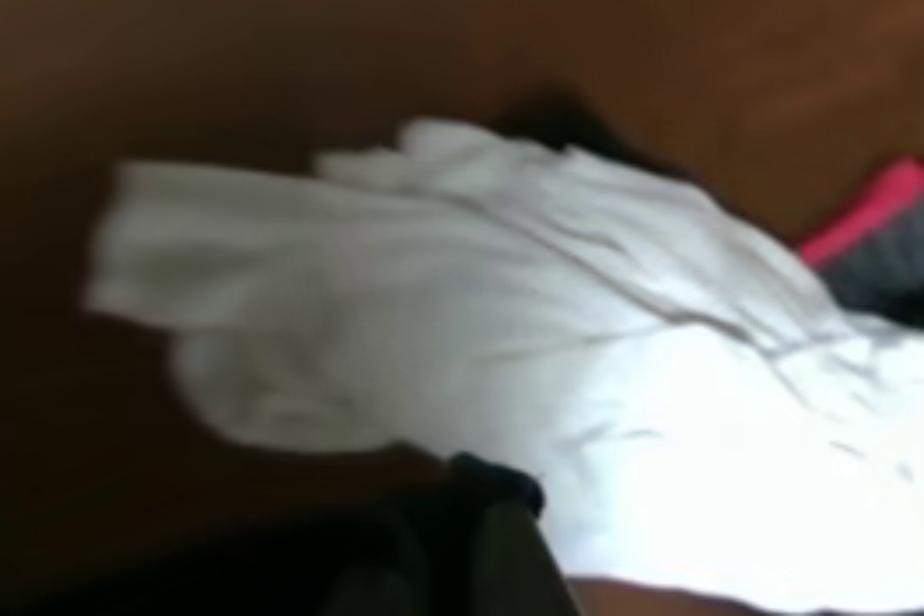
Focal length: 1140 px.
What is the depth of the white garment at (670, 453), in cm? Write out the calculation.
True size ≈ 16.8 cm
Edges: (624, 578), (754, 230)
Size in pixels = √((754 − 624)² + (578 − 230)²) = 371 px
Depth = focal length × true size ÷ size in pixels = 1140 × 16.8 ÷ 371 = 51.6 cm
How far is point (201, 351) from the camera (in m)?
0.540
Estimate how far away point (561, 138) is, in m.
0.564
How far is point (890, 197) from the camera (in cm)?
55.5
